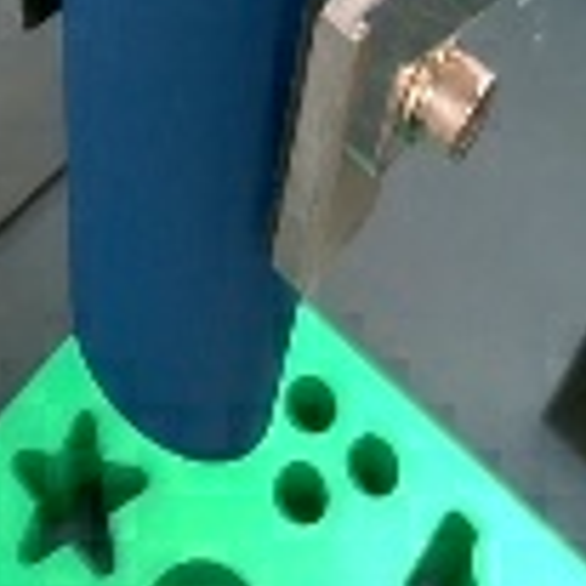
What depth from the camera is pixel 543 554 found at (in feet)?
1.222

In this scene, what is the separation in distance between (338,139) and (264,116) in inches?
0.57

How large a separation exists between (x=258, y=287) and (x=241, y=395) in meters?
0.025

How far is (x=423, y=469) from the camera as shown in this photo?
0.381m

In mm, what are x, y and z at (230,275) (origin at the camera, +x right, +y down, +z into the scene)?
(-11, -2, 162)

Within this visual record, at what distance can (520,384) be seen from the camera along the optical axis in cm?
46.5

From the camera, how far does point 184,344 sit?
0.562 feet

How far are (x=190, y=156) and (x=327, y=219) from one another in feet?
0.075

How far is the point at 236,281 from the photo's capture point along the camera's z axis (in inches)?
6.43

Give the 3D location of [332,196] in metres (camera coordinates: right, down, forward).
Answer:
(0.006, -0.011, 0.141)

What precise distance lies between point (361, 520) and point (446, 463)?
0.138ft

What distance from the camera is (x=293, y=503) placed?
1.273 ft

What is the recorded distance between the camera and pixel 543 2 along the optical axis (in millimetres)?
596

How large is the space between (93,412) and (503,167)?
0.886 ft

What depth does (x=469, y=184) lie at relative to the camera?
0.520 meters

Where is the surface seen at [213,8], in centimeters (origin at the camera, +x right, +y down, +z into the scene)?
(-1.1, -3.0, 12.7)

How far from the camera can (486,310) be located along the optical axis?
483 millimetres
